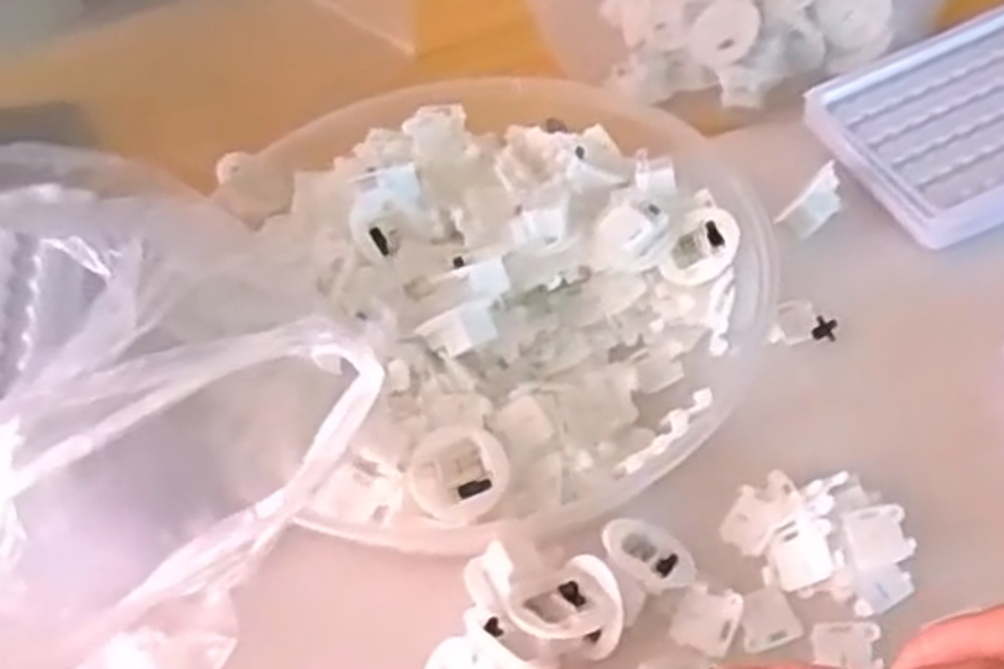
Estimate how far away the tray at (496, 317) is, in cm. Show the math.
Endpoints: (219, 201), (760, 201)
Physical span ~ 21.1 cm
Apparent span = 760 - 219 = 541 px
Focal length ~ 1100 px
Distance from the camera = focal length * physical span / apparent span = 1100 * 21.1 / 541 = 42.9 cm
